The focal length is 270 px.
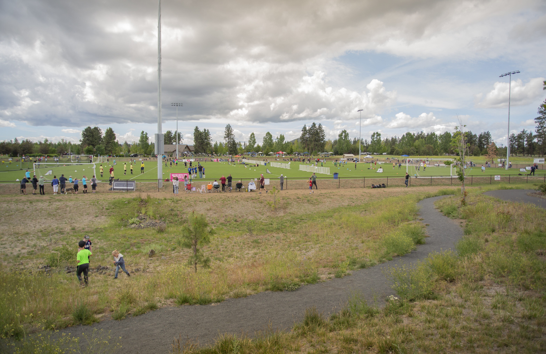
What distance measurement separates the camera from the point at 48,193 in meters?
26.7

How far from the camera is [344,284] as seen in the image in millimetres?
8852

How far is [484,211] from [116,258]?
19.3m

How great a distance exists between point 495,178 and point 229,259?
157 ft

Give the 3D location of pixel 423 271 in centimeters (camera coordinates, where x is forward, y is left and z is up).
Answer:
(807, -457, -286)

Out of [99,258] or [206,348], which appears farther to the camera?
[99,258]

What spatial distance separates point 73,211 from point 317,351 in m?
22.9

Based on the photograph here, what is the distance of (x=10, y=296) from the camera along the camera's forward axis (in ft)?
22.5

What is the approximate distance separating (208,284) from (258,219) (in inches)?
561

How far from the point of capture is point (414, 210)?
776 inches

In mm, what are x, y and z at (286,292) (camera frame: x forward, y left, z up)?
(8406, -419, -3639)

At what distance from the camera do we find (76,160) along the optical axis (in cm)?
5475

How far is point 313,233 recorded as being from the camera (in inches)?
701

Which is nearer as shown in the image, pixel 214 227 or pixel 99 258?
pixel 99 258

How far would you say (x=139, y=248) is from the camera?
601 inches

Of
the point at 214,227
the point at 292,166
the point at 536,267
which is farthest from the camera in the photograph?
the point at 292,166

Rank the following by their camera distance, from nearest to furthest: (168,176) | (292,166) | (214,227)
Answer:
(214,227) → (168,176) → (292,166)

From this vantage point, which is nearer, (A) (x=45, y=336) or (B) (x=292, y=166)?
(A) (x=45, y=336)

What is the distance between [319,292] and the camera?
8.35 metres

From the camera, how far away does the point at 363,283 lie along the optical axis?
890 cm

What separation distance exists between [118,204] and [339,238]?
743 inches

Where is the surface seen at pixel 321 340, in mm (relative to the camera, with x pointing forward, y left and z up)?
(5562, -1002, -3406)

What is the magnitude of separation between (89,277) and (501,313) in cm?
1350
